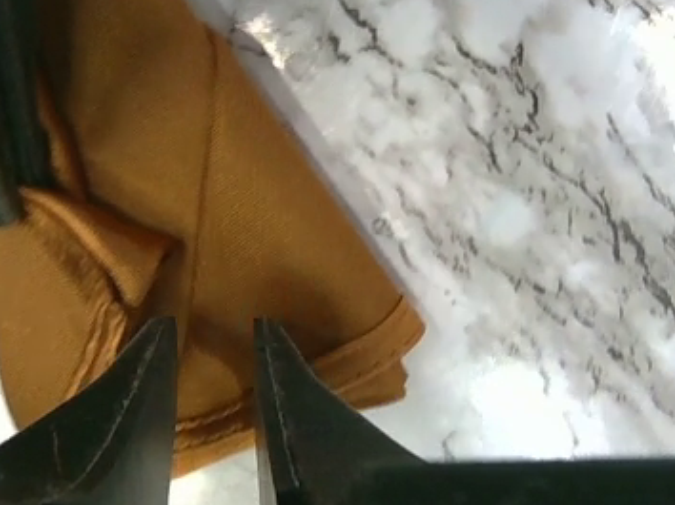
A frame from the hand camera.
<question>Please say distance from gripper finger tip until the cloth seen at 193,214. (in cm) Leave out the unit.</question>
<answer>2.6</answer>
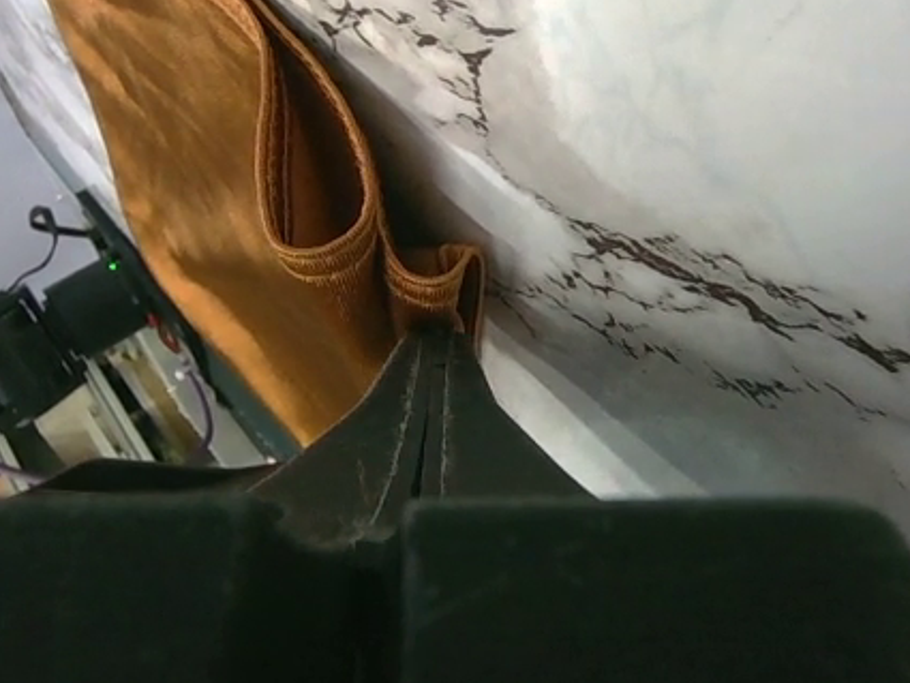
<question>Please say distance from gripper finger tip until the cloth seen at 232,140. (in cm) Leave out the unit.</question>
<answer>9.5</answer>
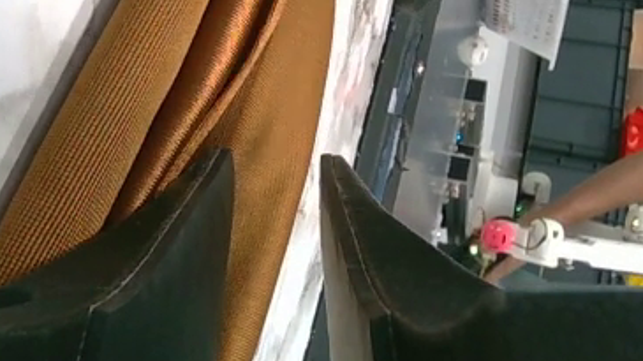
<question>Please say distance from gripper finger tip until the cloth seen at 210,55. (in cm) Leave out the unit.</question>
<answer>3.4</answer>
